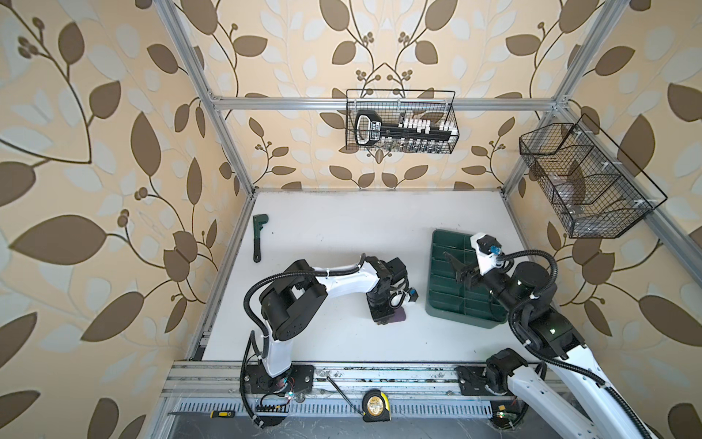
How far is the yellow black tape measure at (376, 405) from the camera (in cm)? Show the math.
Physical span ≈ 7.1 cm
Endpoints: (362, 406), (389, 404)
Span in the image = √((389 - 362)² + (406 - 404)²) = 27 px
Focal length ≈ 270 px
Distance = focal length · physical span / span in the image = 270 · 7.1 / 27 = 71.0 cm
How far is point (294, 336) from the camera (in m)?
0.519
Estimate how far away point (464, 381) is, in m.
0.740
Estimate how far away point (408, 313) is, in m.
0.868
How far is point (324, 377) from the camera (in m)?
0.758
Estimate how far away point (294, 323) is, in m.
0.475
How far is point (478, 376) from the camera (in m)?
0.737
